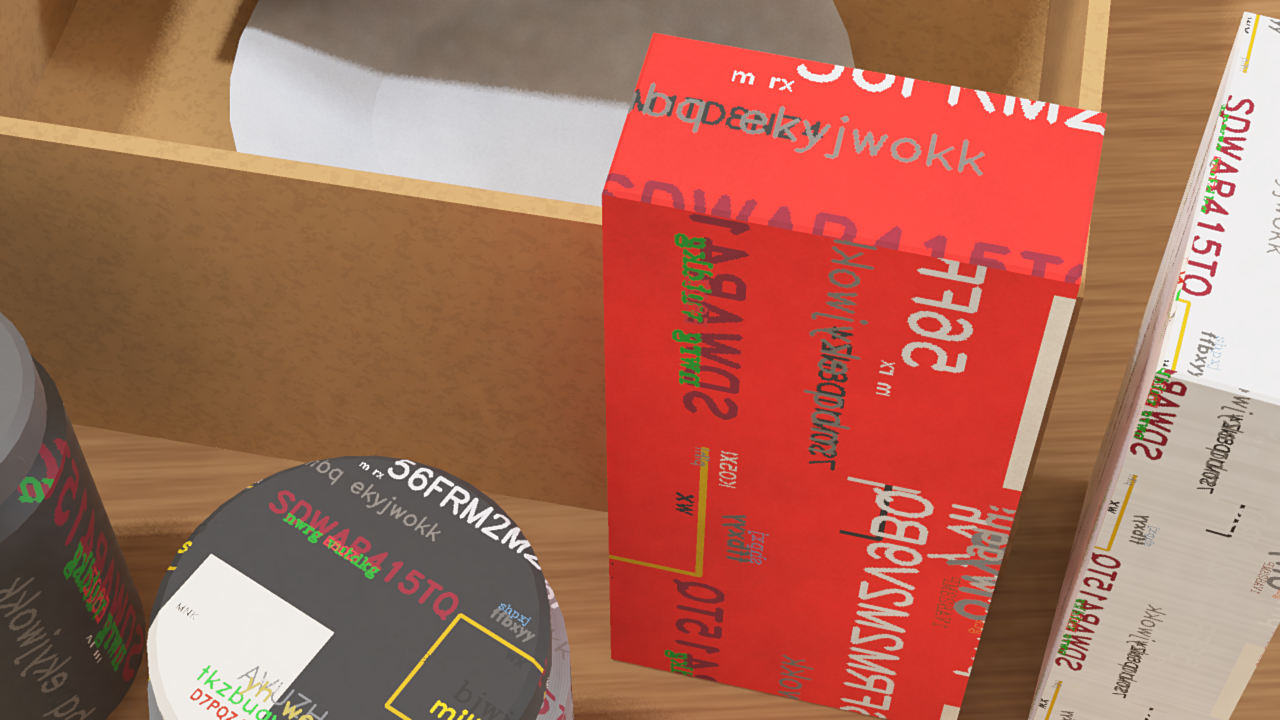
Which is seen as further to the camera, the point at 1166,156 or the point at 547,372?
the point at 1166,156

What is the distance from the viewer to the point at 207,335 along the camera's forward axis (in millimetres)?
526

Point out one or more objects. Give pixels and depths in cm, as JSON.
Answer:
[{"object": "box", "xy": [827, 366], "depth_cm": 41.1}]

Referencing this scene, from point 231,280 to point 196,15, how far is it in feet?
0.58

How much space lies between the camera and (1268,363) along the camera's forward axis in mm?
373

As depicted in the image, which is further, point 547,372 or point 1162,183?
point 1162,183

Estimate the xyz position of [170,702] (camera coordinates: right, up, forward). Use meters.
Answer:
(-0.085, -0.062, 0.389)

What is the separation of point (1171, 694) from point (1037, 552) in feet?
0.32

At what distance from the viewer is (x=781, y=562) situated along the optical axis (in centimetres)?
47.6

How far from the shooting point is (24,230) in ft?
1.65

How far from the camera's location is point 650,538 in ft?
1.58

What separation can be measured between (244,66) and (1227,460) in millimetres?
331

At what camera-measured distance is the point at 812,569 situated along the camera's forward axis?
47.5cm

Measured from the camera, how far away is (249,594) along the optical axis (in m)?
0.40

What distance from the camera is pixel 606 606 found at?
1.783 feet

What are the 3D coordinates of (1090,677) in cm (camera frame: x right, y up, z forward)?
(9.7, -6.8, 46.4)

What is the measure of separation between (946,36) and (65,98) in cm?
26.2

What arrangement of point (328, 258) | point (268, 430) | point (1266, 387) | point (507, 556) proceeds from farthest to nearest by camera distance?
point (268, 430) > point (328, 258) > point (507, 556) > point (1266, 387)
